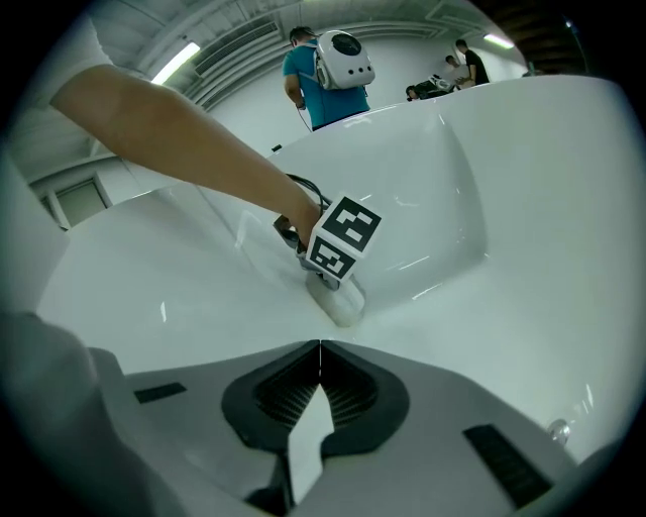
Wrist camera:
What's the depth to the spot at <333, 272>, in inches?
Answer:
7.7in
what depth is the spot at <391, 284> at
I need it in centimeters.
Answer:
39.3cm
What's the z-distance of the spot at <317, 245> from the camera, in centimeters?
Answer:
17.2cm
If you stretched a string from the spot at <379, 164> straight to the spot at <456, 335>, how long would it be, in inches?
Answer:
17.5in
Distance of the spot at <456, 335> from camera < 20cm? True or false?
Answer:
false
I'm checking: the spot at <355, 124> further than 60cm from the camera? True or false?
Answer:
false
